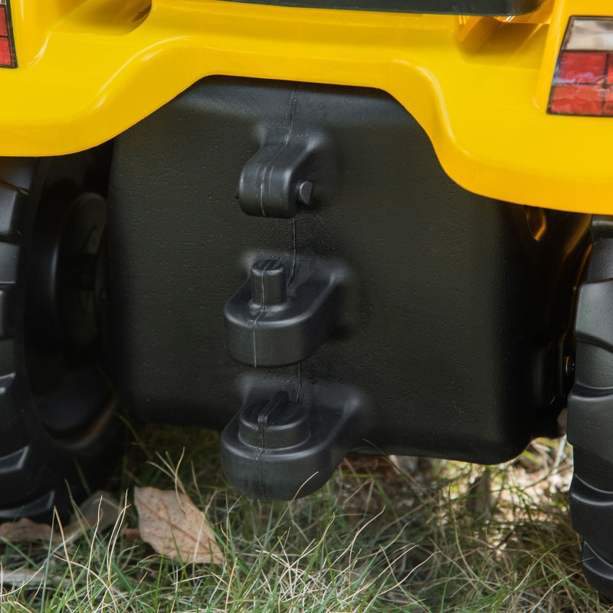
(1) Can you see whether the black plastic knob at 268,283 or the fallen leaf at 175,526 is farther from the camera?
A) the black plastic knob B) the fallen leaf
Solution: B) the fallen leaf
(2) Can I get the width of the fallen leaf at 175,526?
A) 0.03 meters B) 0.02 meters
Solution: A) 0.03 meters
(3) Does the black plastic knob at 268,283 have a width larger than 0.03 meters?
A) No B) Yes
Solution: A) No
